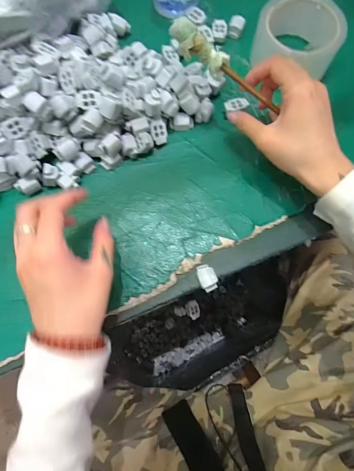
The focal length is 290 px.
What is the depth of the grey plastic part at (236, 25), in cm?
37.4
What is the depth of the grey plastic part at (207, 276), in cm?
30.2
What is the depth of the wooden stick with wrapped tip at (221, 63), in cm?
27.8
